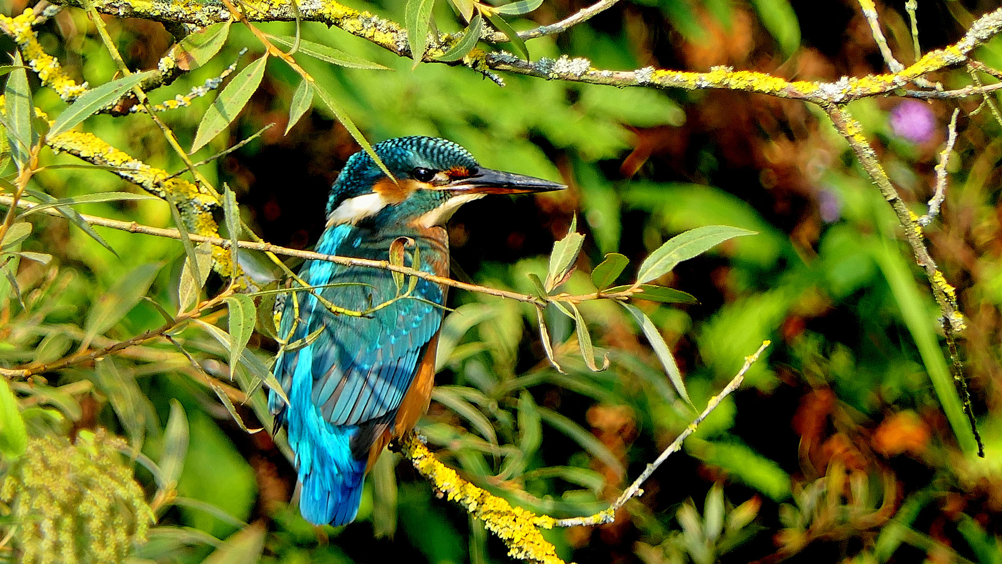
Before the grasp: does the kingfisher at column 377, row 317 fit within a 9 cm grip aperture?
yes

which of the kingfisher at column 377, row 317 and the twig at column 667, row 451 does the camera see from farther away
kingfisher

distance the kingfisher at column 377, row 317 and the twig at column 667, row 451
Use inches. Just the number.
5.9

